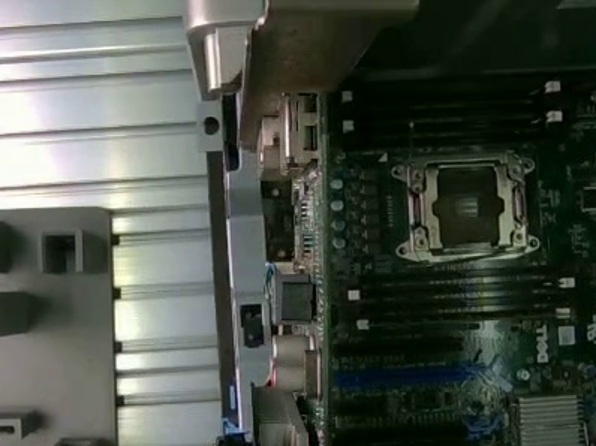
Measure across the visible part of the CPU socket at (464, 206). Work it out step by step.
True span ~ 8.3 cm
Edges: (410, 210), (526, 203)
Span in the image = sqrt((526 - 410)**2 + (210 - 203)**2) = 116 px
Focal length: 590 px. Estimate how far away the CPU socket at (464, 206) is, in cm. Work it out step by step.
Depth = focal length * true span / span in the image = 590 * 8.3 / 116 = 42.2 cm
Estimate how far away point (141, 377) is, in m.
0.436
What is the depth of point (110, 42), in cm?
43.4
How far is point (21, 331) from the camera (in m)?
0.425
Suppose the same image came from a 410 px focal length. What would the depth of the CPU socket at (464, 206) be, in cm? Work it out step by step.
Depth = focal length * true span / span in the image = 410 * 8.3 / 116 = 29.3 cm
